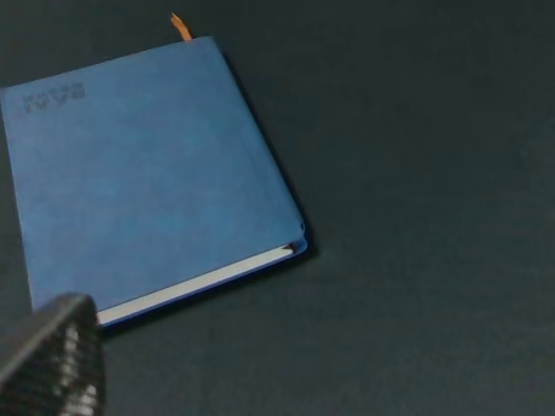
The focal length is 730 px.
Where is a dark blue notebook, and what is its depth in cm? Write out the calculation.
Pixel: (139, 179)
Endpoints: (18, 217), (258, 127)
Size in the image = √((258 - 18)² + (217 - 127)²) = 256 px
Physical size ≈ 15.4 cm
Depth = focal length · physical size / size in the image = 730 · 15.4 / 256 = 43.9 cm
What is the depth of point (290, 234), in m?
0.431
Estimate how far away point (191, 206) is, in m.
0.446
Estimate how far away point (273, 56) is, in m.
0.568
